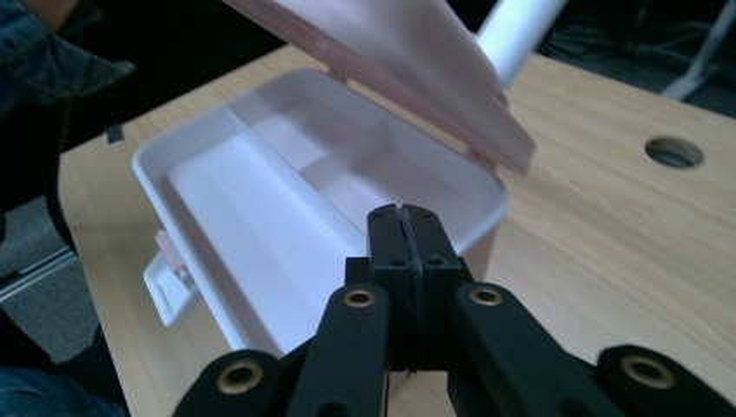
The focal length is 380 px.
depth to the point at 197,278 = 188 millimeters.
viewer distance to the point at 580,113 = 428 millimeters.
depth at the point at 545,150 = 397 millimeters.
